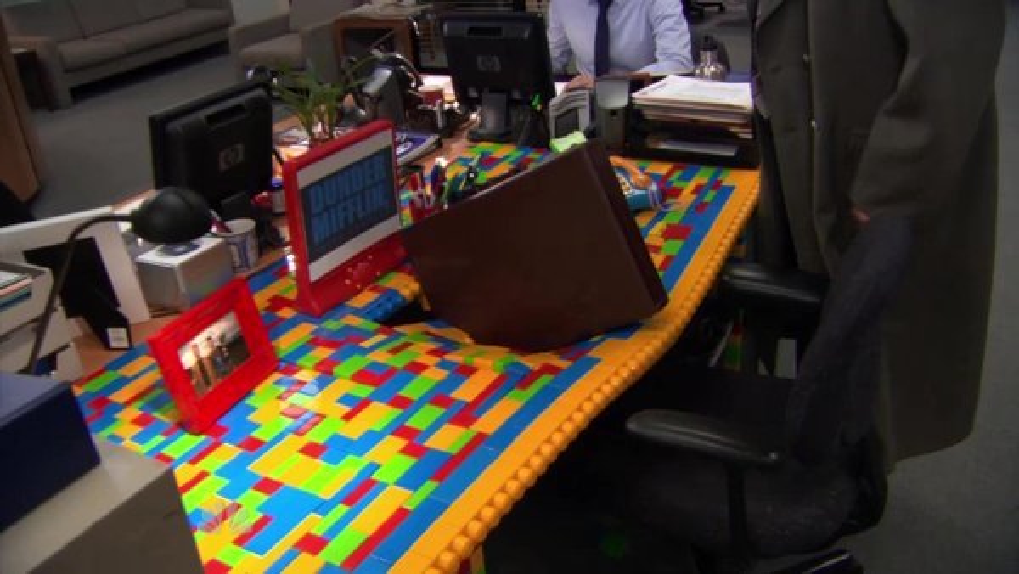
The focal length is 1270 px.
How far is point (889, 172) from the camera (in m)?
2.91
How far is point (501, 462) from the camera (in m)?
2.55
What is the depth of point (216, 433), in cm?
267.3
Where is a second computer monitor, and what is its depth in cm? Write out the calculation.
Location: (498, 65)
Endpoints: (484, 12), (510, 138)
Apparent size = sqrt((510 - 484)**2 + (138 - 12)**2) = 129 px
Actual size ~ 40.0 cm
Distance from the camera = focal length * actual size / apparent size = 1270 * 40.0 / 129 = 393.8 cm
